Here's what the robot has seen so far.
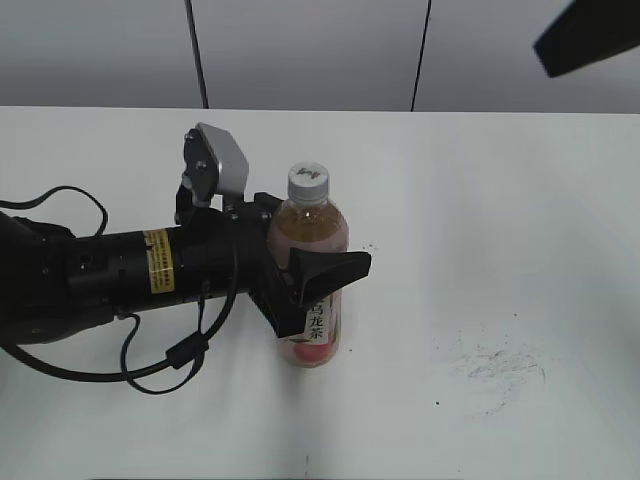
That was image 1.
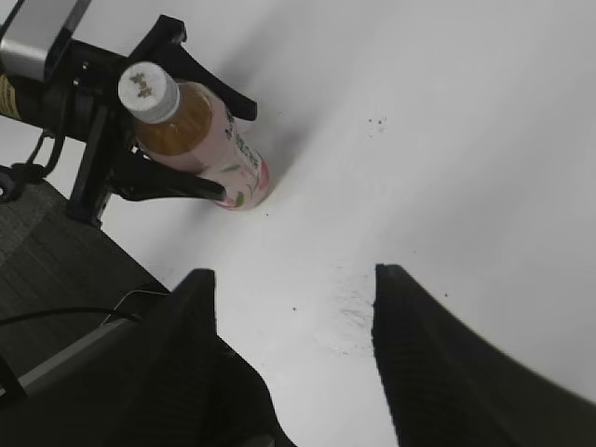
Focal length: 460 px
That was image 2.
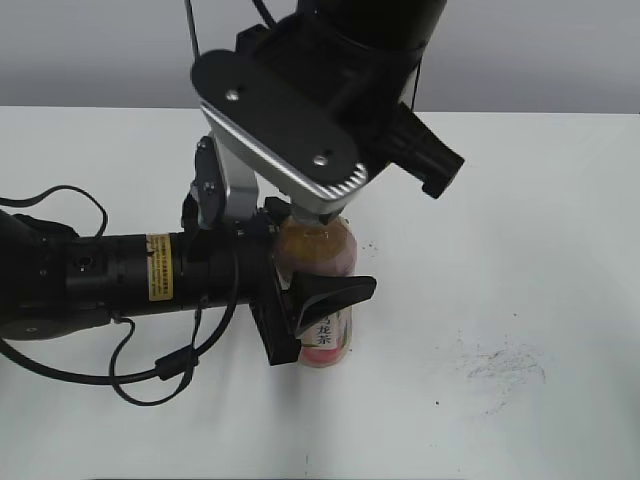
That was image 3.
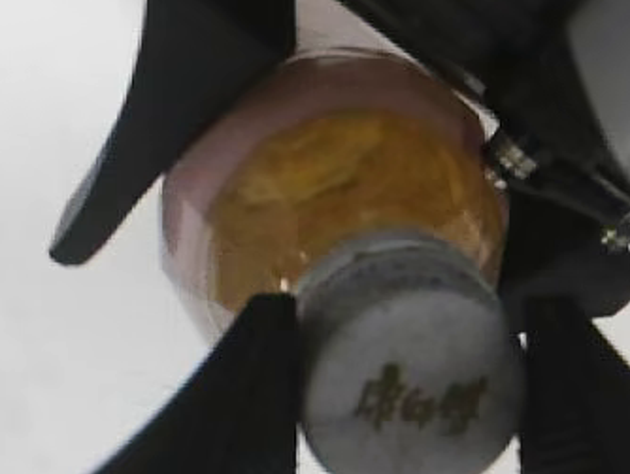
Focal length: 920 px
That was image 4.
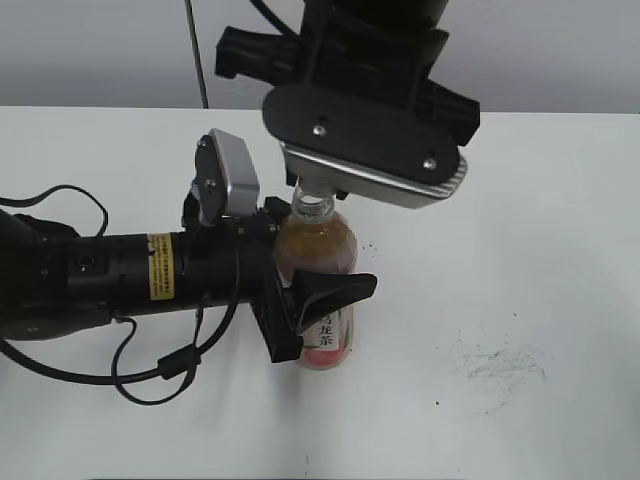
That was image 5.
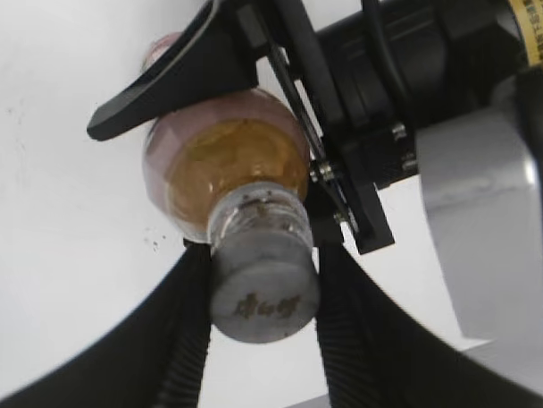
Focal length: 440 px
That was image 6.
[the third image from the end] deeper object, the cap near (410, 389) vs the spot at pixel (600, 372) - The cap near (410, 389)
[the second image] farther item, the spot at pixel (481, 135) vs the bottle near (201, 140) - The spot at pixel (481, 135)
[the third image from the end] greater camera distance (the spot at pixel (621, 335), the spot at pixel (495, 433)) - The spot at pixel (621, 335)
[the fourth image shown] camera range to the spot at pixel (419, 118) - 16 cm
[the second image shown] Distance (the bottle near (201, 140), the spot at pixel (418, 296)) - 22 cm
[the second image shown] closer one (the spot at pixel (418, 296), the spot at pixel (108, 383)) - The spot at pixel (108, 383)
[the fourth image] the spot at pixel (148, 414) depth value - 37 cm
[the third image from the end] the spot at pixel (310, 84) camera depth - 16 cm
